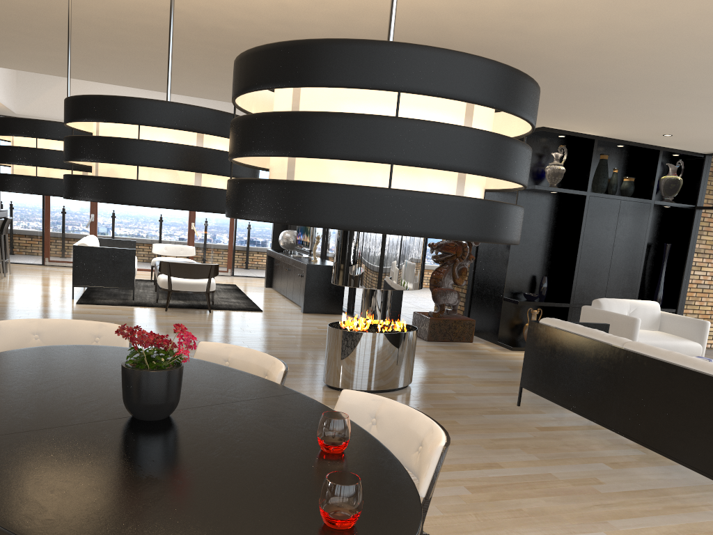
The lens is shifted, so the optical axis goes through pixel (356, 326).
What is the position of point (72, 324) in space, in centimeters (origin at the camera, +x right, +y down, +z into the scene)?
(-144, -1, 311)

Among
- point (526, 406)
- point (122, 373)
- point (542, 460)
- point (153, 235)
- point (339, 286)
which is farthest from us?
point (153, 235)

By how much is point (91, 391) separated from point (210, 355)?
2.63 ft

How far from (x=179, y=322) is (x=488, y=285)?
13.3 feet

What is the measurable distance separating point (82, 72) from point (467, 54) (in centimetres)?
700

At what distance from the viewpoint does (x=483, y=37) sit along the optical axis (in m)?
4.18

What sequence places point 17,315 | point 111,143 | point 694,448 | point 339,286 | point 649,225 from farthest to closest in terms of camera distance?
point 339,286, point 649,225, point 17,315, point 694,448, point 111,143

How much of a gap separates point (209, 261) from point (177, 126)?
11.9m

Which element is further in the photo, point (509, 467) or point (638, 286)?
point (638, 286)

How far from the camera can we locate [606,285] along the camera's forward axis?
8.06 metres

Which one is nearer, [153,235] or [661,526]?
[661,526]

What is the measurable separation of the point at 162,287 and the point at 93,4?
447 cm

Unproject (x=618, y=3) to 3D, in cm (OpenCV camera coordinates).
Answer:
(144, -177, 337)

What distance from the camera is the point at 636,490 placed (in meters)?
3.68

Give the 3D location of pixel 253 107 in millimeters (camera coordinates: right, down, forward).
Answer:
(-199, -425, 1193)

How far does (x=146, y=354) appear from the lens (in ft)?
6.27

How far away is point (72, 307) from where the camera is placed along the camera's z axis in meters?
7.90

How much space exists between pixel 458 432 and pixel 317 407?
2.47m

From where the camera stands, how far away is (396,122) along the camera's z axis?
0.86 m

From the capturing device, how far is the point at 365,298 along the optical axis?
17.4 ft

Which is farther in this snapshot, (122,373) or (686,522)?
(686,522)

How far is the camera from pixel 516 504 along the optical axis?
3346 millimetres

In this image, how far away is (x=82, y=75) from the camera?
22.5ft
